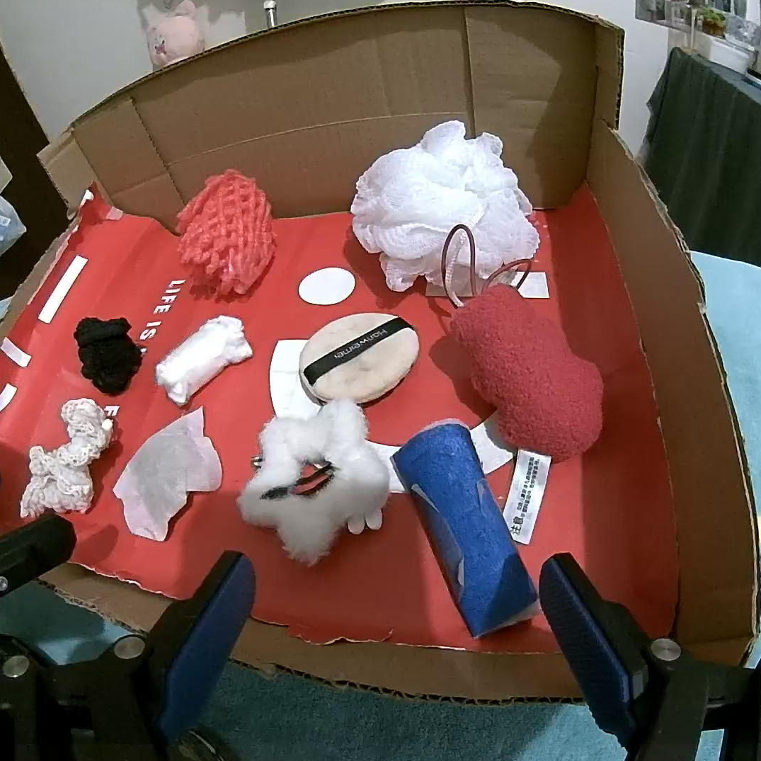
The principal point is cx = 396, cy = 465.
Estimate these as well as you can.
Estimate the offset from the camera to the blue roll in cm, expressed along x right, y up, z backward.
(1.6, -0.8, -15.3)
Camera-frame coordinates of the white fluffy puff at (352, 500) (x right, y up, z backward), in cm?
(-1.4, -2.0, -15.0)
